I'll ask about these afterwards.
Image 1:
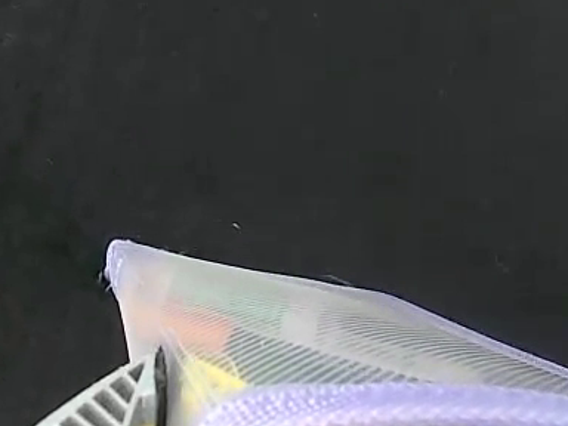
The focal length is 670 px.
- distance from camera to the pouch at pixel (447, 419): 117 mm.
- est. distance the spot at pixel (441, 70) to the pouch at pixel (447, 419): 253 mm.
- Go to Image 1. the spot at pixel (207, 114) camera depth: 306 mm.
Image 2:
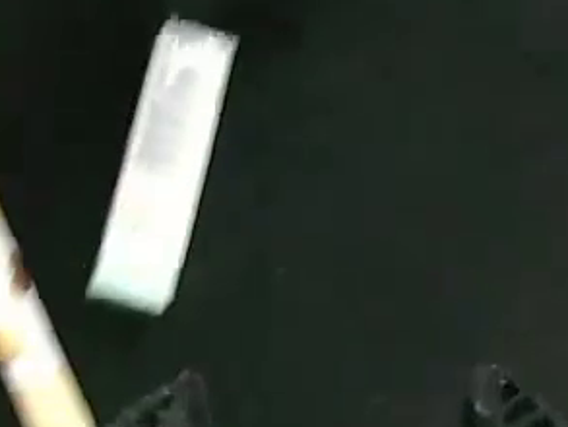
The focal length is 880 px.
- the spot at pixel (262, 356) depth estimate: 209 mm.
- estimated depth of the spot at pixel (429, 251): 229 mm.
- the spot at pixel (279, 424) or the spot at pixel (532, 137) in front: The spot at pixel (279, 424).
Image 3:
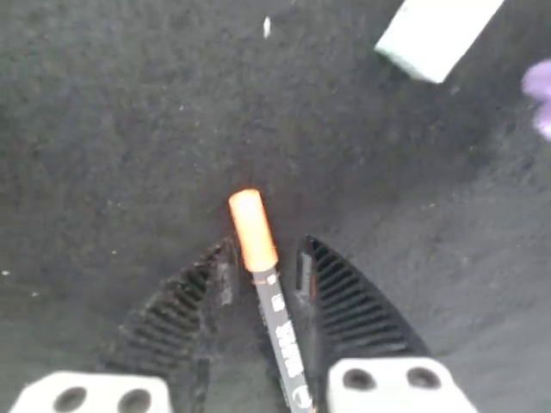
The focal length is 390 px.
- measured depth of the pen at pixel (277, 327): 136 mm.
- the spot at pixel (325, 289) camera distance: 106 mm.
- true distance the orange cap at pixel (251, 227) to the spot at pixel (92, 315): 66 mm.
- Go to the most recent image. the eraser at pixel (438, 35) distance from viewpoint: 98 mm.
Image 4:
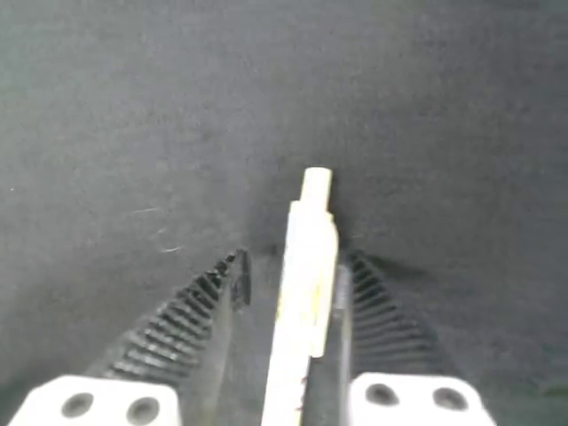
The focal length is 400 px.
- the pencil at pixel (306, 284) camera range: 119 mm.
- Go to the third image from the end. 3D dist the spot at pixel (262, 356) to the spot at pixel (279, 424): 17 mm.
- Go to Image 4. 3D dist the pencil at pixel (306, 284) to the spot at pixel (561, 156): 74 mm.
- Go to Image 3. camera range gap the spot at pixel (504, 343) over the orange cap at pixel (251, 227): 43 mm.
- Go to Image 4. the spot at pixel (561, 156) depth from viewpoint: 101 mm.
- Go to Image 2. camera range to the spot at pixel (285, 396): 208 mm.
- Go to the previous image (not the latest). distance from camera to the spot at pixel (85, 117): 113 mm.
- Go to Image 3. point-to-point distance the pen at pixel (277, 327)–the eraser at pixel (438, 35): 101 mm.
